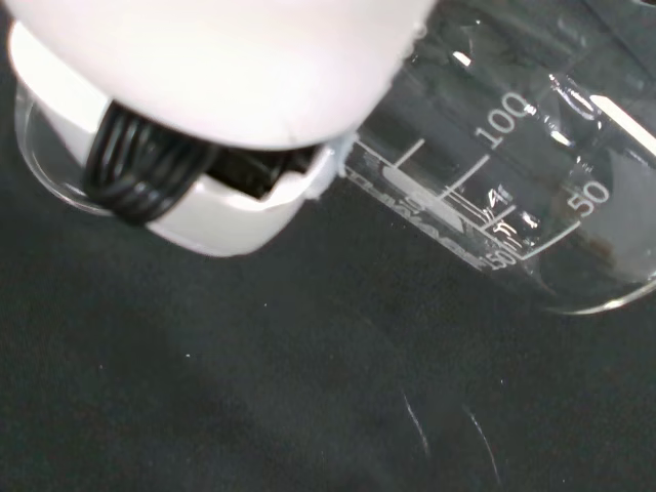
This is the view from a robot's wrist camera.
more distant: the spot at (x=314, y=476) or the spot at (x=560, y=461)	The spot at (x=560, y=461).
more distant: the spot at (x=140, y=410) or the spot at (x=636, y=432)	The spot at (x=636, y=432).
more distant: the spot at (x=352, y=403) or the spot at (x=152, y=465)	The spot at (x=352, y=403).
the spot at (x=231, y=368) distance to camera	221mm.
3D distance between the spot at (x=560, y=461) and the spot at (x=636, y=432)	53mm.
